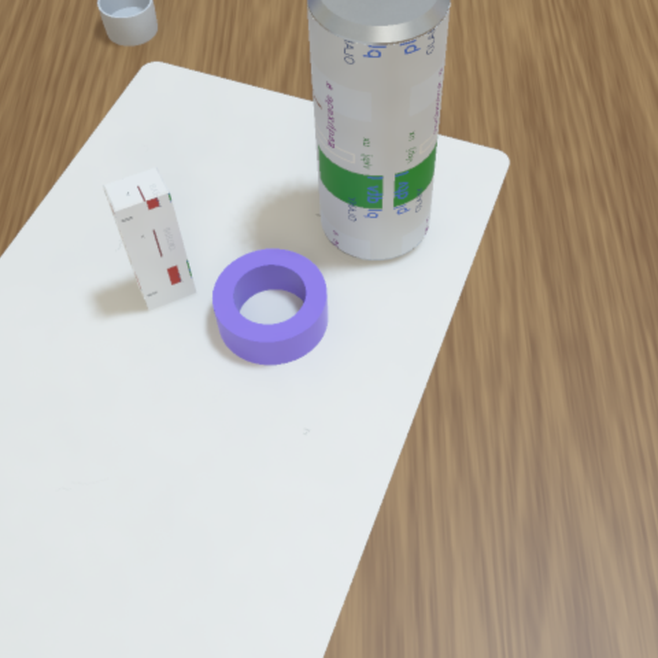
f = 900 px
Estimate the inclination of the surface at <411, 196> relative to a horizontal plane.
Roughly 90 degrees.

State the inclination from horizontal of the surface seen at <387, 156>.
Roughly 90 degrees.

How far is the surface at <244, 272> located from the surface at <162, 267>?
Roughly 4 cm.

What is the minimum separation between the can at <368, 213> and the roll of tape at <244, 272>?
Roughly 2 cm.

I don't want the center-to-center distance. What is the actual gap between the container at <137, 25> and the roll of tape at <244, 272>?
Roughly 18 cm.

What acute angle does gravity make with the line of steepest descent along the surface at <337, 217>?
Roughly 0 degrees.

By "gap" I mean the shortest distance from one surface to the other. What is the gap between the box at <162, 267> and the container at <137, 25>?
Roughly 17 cm.

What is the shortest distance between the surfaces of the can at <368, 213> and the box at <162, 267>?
Roughly 7 cm.

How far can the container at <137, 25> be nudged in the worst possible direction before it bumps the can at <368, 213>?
Roughly 16 cm.

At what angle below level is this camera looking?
Roughly 57 degrees.

